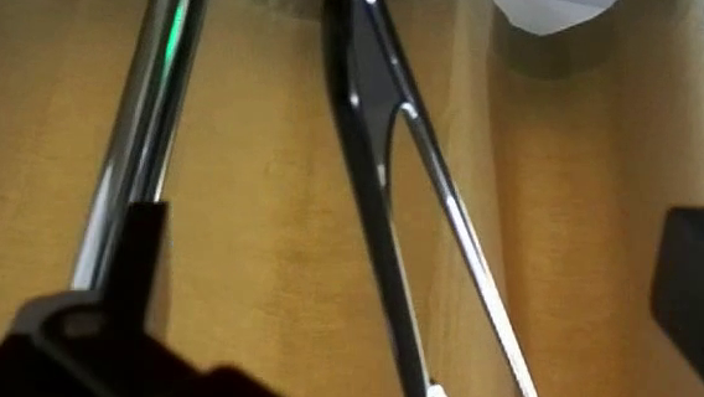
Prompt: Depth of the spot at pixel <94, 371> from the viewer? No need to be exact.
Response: Approximately 10 cm.

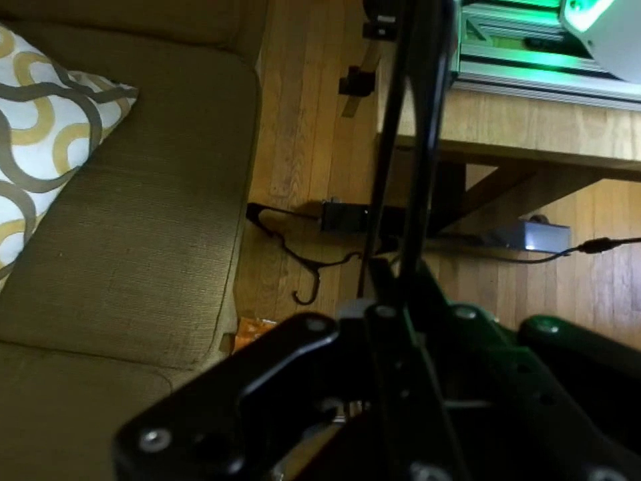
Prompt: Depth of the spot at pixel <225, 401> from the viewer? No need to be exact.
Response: Approximately 9 cm.

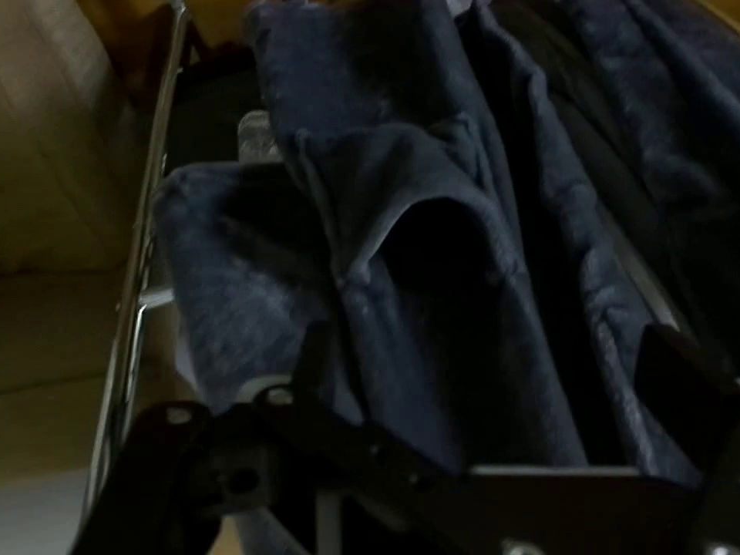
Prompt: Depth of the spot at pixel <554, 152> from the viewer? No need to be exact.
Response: Approximately 46 cm.

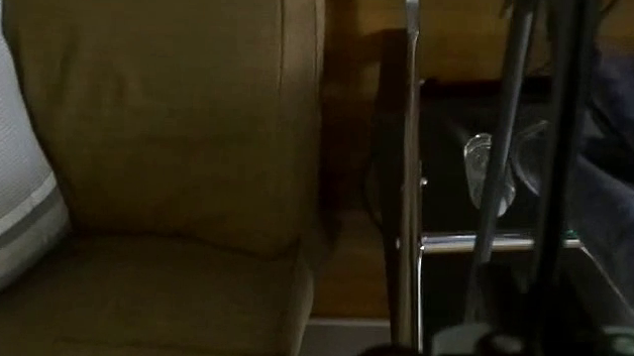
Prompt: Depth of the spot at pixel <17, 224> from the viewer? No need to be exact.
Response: Approximately 123 cm.

